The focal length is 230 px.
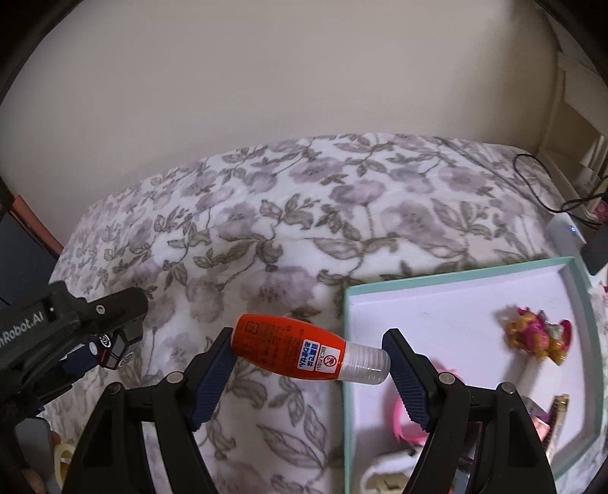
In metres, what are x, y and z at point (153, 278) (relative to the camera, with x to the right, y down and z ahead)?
(-0.210, 0.015, 0.266)

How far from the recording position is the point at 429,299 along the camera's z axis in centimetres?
18.7

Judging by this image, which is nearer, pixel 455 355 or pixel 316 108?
pixel 455 355

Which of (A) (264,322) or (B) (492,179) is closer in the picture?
(A) (264,322)

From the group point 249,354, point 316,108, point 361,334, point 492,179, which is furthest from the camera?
point 316,108

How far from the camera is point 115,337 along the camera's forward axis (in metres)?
0.106

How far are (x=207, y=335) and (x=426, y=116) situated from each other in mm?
477

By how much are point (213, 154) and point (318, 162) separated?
9.53 inches

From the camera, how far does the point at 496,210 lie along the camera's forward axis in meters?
0.220

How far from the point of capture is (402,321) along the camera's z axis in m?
0.183

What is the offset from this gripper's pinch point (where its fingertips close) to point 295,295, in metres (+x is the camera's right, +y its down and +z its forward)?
(-0.014, -0.011, 0.088)

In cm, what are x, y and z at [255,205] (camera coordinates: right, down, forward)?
(-6.9, -8.2, 29.5)

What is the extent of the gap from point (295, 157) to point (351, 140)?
0.097m

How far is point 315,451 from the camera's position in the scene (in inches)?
5.63

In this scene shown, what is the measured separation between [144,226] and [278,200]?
0.854ft

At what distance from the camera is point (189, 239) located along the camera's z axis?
11.26 inches

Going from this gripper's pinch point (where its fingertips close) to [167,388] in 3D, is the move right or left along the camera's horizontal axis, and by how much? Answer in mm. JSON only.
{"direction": "left", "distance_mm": 52}

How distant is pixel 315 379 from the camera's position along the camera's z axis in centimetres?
10.0

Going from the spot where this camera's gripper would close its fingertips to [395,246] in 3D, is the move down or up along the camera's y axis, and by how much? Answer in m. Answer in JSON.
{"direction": "up", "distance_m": 0.057}

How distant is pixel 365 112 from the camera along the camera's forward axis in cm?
33.2

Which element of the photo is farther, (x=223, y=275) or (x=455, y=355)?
(x=223, y=275)

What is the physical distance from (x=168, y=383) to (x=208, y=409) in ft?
0.059

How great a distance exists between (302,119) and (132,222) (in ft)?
1.247

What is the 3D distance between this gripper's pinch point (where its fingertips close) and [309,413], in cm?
8.6

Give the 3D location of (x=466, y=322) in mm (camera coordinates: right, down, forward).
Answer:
(139, 48, 169)

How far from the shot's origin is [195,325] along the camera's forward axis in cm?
22.0

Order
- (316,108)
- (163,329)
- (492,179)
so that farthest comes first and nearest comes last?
(316,108), (492,179), (163,329)
